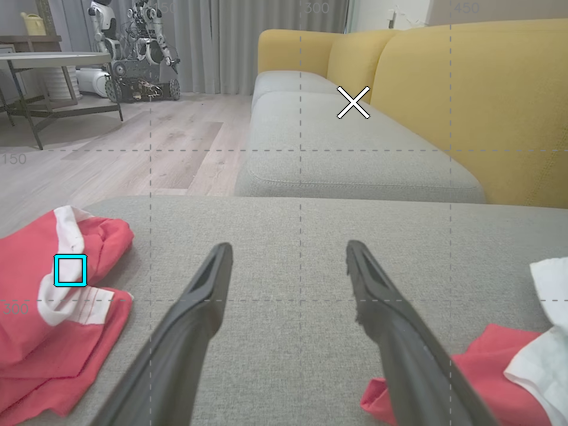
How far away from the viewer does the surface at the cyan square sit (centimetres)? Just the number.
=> 21.2
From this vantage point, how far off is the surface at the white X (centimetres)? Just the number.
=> 127.9
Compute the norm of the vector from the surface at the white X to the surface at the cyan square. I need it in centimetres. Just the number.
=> 127.7
